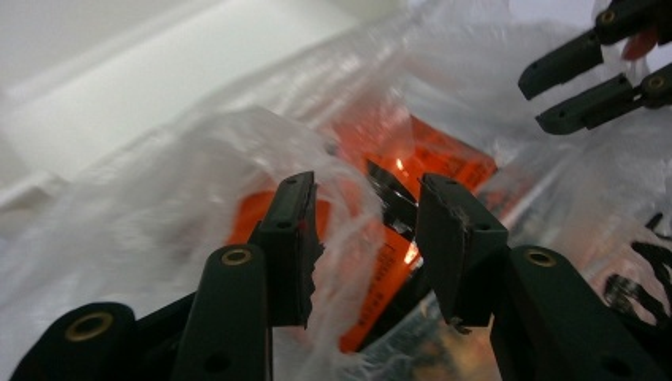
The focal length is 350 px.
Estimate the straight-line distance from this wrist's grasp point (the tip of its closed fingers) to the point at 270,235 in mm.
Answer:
45

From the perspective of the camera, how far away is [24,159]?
240 mm

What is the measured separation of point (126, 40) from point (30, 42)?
0.210ft

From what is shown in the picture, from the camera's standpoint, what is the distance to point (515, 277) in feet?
0.22

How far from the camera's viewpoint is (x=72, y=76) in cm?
27.7

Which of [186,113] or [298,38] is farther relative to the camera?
[298,38]

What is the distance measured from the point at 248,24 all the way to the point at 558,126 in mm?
266

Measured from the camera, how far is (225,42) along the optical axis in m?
0.30

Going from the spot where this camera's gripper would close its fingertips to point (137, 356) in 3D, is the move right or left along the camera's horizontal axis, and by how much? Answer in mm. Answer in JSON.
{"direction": "left", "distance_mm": 45}

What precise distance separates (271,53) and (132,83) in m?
0.12

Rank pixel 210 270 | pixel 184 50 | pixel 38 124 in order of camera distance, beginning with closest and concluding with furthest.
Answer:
1. pixel 210 270
2. pixel 38 124
3. pixel 184 50

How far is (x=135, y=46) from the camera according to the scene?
0.30 metres

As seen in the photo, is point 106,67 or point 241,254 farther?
point 106,67

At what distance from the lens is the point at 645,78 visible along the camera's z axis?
0.509 ft

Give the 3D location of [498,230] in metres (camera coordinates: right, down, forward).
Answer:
(0.034, 0.009, 0.073)

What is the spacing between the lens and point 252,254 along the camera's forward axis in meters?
0.07

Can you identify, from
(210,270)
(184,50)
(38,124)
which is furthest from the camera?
(184,50)

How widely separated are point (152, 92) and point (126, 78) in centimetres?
3.0

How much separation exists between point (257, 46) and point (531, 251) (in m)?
0.29

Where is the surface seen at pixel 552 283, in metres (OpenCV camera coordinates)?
(0.040, 0.017, 0.063)

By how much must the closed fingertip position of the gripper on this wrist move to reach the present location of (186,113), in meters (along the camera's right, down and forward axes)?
(-0.123, -0.066, 0.146)

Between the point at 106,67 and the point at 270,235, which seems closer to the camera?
the point at 270,235

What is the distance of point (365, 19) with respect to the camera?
31.7 centimetres

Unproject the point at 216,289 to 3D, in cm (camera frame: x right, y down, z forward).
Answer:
(-2.2, 1.8, 6.2)

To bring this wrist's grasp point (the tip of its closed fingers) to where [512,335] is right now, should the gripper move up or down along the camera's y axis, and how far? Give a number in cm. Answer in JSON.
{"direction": "down", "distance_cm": 2.2}

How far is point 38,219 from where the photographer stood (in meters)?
0.15

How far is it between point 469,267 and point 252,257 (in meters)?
0.05
